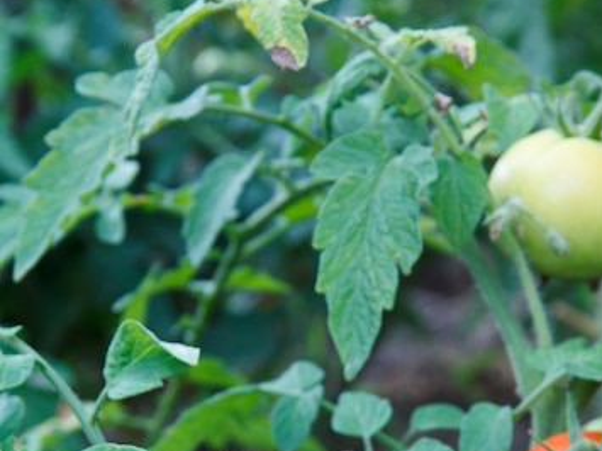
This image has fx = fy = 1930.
- the green leaf @ x=367, y=234 measured length (centimeters): 9.1
- distance from camera to the green leaf @ x=367, y=234 (centimeters): 72.1
- sensor-to-green tomato @ x=574, y=202 distance (centimeters): 75.4
